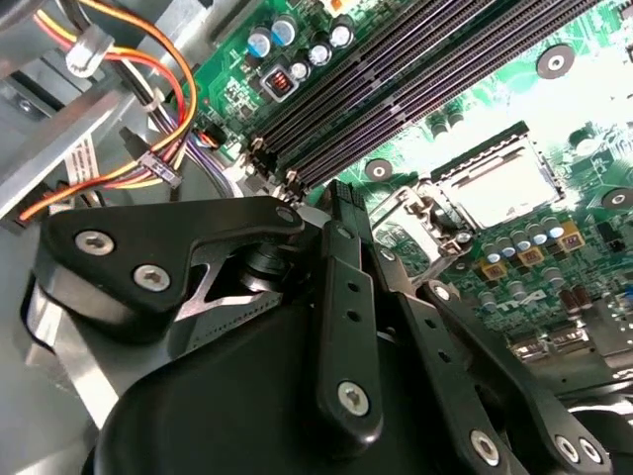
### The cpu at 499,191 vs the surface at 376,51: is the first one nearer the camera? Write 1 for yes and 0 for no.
0

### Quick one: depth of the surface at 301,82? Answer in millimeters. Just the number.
149

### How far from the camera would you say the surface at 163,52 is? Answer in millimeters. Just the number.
150

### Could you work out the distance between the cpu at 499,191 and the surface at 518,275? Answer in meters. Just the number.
0.068

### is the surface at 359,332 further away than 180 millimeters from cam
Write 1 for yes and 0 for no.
0

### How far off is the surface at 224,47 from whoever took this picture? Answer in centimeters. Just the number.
14.4

